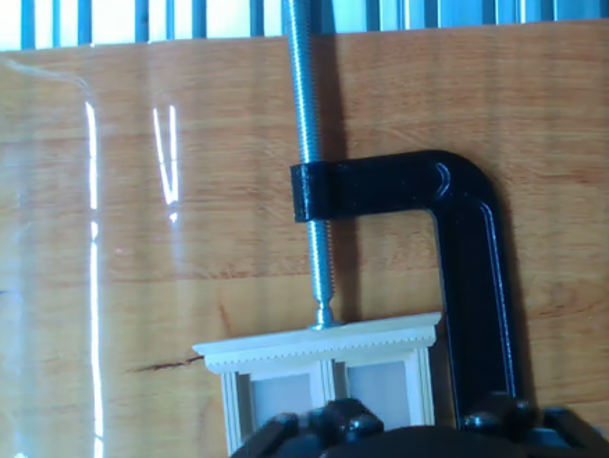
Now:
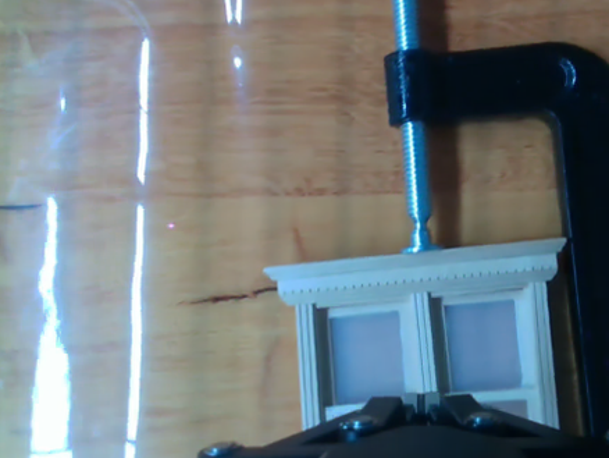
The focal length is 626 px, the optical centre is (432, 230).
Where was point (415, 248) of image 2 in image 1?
[318, 326]
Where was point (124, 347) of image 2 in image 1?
[82, 409]
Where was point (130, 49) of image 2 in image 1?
[76, 157]
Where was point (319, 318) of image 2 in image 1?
[241, 382]
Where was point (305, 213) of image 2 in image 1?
[230, 293]
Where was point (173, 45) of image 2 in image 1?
[113, 153]
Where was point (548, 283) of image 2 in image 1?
[429, 348]
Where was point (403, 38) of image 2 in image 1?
[306, 151]
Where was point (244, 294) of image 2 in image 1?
[179, 362]
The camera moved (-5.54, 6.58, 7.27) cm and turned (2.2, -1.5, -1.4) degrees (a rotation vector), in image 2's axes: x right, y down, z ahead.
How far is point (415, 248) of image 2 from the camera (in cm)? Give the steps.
Match in image 1: (318, 326)
Lens distortion: small
Corrected for the turn = (318, 326) rotated by (-2.2, 1.5, 1.4) degrees = (332, 348)
Disparity in y = 348 - 248 = 100 px
Pixels from centre = 348 - 230 = 118 px
Depth = (focal length * move down - pixels from centre * move ahead) / disparity = (626 * 6.58 - 118 * 7.27) / 100 = (4119.08 - 857.86) / 100 = 3261.22 / 100 = 32.6 cm
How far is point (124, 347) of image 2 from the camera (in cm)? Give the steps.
Match in image 1: (82, 409)
Lens distortion: small
Corrected for the turn = (82, 409) rotated by (-2.2, 1.5, 1.4) degrees = (95, 424)
Disparity in y = 424 - 347 = 77 px
Pixels from centre = 424 - 230 = 194 px
Depth = (focal length * move down - pixels from centre * move ahead) / disparity = (626 * 6.58 - 194 * 7.27) / 77 = (4119.08 - 1410.38) / 77 = 2708.7 / 77 = 35.2 cm
